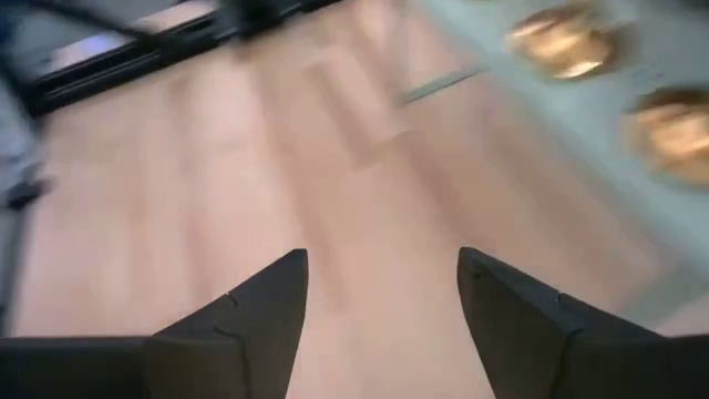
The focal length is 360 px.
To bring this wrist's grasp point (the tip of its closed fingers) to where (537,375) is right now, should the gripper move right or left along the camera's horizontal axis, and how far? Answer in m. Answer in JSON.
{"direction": "right", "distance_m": 0.025}

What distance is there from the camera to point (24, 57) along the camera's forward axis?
578 millimetres

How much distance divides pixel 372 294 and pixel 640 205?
261mm

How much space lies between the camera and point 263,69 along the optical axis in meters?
0.520

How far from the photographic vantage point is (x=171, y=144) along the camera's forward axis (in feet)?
1.539

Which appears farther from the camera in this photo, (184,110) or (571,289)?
(184,110)

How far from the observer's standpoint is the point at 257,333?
0.064m

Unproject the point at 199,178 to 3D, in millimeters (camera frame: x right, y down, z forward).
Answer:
(-182, -30, 429)

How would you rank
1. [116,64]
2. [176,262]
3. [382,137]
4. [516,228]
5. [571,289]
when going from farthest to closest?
1. [116,64]
2. [382,137]
3. [176,262]
4. [516,228]
5. [571,289]

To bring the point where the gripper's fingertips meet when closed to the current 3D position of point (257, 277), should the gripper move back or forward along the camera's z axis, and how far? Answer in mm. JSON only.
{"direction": "back", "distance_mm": 26}

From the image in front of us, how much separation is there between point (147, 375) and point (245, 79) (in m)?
0.533

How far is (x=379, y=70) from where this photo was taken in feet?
1.569

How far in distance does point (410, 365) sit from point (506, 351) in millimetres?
232

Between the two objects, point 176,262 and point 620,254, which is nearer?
point 620,254

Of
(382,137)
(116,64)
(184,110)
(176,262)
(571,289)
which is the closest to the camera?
(571,289)

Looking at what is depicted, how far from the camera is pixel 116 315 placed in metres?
0.352

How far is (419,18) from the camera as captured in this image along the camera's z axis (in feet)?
1.721

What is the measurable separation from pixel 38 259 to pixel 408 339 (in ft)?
1.380

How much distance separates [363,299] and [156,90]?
0.452 metres

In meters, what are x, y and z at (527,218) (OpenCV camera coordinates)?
(0.167, 0.014, 0.339)

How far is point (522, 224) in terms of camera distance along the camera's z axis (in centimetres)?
33.7

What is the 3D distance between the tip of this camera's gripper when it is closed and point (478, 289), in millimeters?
28

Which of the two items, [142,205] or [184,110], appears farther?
[184,110]

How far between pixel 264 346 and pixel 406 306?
26.2 cm

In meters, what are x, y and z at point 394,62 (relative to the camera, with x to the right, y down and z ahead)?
(0.058, -0.190, 0.481)

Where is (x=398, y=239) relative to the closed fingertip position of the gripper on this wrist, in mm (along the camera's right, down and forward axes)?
(34, 16, 238)

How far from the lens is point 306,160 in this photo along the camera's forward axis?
41.8 centimetres
